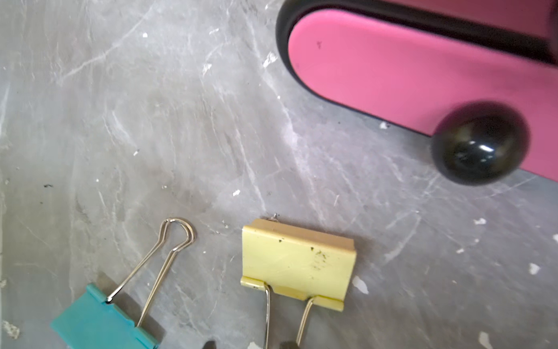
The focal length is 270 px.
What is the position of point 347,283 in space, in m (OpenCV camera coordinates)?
(0.031, 0.047, 0.125)

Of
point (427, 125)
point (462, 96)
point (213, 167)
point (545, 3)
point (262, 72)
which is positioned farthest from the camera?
point (262, 72)

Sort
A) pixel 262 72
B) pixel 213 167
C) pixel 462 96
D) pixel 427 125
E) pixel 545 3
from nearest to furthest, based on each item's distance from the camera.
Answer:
1. pixel 545 3
2. pixel 462 96
3. pixel 427 125
4. pixel 213 167
5. pixel 262 72

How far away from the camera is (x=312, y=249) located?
0.12 metres

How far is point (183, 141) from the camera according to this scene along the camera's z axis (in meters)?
0.17

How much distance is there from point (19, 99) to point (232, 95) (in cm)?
17.0

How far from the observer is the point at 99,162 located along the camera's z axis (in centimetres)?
16.6

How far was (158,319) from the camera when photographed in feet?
0.43

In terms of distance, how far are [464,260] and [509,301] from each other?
23 millimetres

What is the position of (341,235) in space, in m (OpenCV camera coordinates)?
(0.031, 0.030, 0.143)

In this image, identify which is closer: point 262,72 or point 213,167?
point 213,167

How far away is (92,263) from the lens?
14.3 cm

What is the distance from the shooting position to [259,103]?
17.2 centimetres

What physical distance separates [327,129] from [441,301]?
0.319ft

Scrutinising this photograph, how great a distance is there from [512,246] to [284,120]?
0.12 meters

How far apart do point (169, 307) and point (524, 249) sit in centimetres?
17.5

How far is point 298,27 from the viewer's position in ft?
0.40

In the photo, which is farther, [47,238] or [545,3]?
[47,238]

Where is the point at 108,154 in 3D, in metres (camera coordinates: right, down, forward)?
(-0.113, -0.013, 0.167)

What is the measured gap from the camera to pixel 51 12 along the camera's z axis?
21.7cm

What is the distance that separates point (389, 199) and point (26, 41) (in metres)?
0.30

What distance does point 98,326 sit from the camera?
0.400 ft

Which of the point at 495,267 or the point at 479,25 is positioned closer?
the point at 479,25
